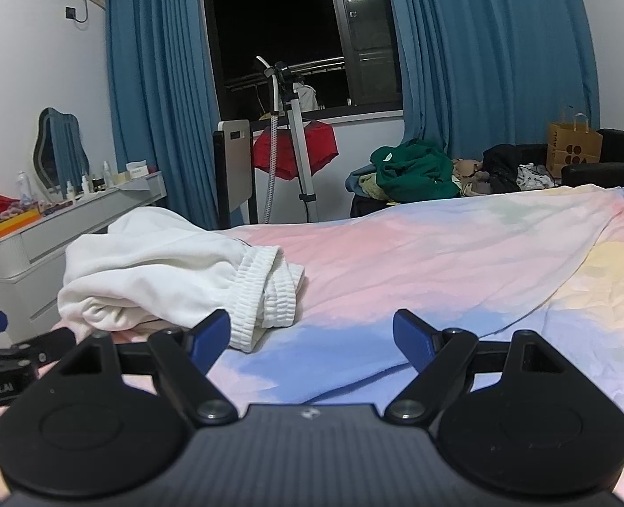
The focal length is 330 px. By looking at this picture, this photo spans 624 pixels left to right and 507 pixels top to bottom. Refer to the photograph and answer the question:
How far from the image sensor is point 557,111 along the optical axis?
1467 millimetres

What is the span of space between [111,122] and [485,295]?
251.8 centimetres

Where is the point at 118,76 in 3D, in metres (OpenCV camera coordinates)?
(-1.402, -1.262, 1.821)

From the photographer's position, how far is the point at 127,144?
2000 millimetres

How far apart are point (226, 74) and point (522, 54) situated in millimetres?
1979

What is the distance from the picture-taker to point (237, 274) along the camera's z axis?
42.9 centimetres

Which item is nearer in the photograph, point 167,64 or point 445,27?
point 445,27

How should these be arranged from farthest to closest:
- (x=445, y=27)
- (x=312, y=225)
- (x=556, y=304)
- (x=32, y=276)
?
(x=445, y=27) → (x=32, y=276) → (x=312, y=225) → (x=556, y=304)

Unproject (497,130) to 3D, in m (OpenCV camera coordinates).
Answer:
(1.088, -0.711, 1.611)

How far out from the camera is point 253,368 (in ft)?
1.178

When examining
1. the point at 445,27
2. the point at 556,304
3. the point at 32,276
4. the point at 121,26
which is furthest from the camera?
the point at 121,26

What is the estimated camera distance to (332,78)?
2056mm

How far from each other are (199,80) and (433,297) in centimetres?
197.3

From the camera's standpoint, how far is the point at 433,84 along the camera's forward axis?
157.9 centimetres

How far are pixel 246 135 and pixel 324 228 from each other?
88.6 cm

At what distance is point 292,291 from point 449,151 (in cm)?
164.0

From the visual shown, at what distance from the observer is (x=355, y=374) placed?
12.39 inches

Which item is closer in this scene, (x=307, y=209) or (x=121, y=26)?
(x=307, y=209)

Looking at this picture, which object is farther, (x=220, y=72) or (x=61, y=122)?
(x=220, y=72)

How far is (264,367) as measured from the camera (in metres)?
0.359

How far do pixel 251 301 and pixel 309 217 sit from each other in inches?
39.54

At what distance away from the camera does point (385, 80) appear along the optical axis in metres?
1.811

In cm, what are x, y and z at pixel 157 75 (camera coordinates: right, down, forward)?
(-103.1, -116.9, 178.3)
